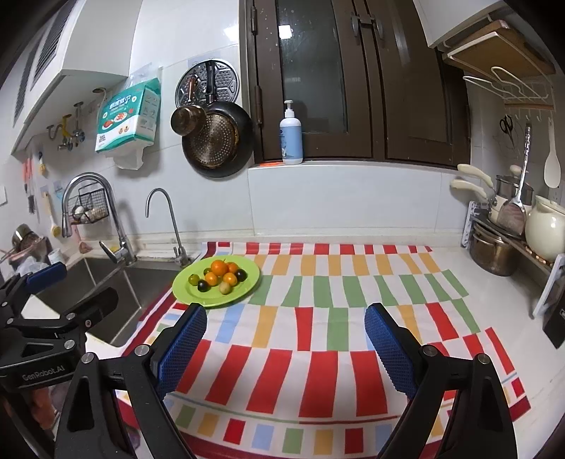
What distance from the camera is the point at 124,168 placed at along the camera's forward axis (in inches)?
22.94

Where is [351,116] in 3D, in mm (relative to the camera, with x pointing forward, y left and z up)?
(556, -197, 382)

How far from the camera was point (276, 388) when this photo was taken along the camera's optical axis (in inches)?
10.29

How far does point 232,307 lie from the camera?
0.433 meters

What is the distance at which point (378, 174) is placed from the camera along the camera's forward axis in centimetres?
55.8

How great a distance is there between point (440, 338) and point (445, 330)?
0.026 m

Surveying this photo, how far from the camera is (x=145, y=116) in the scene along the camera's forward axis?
1.543 ft

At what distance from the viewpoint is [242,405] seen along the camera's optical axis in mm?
234

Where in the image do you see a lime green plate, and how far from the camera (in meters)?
(184, 293), 0.463 meters

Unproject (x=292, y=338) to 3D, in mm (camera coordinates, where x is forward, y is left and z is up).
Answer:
(351, -11, -166)

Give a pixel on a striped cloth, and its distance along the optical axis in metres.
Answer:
(353, 289), 0.465 metres

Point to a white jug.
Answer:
(544,233)

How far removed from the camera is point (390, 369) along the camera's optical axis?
0.075m

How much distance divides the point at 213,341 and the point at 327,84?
2.403 ft

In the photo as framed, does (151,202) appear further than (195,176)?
Yes

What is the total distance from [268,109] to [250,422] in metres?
0.738

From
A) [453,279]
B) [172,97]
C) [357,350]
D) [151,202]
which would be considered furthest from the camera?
[151,202]

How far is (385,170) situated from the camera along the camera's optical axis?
54.9 centimetres

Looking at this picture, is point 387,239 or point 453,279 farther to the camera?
point 387,239

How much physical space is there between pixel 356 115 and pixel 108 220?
1061 millimetres
